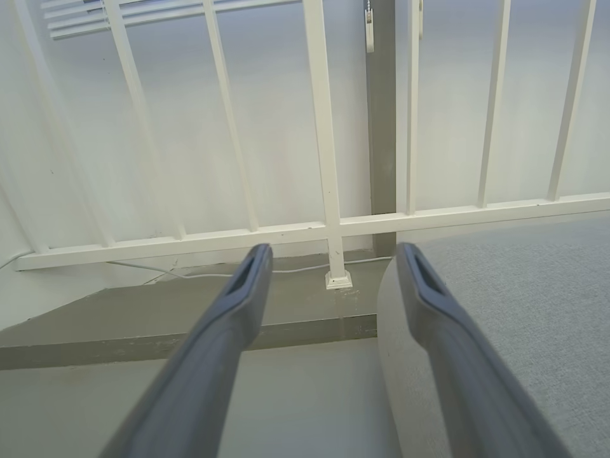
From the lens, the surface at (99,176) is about 101.0 centimetres away.
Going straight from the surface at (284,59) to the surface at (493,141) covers 59.0 centimetres.
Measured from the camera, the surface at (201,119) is 94.4 centimetres away.
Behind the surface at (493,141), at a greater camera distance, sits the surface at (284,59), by 15.9 centimetres.
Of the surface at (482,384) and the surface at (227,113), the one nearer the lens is the surface at (482,384).
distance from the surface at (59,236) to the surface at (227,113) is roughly 62.3 centimetres
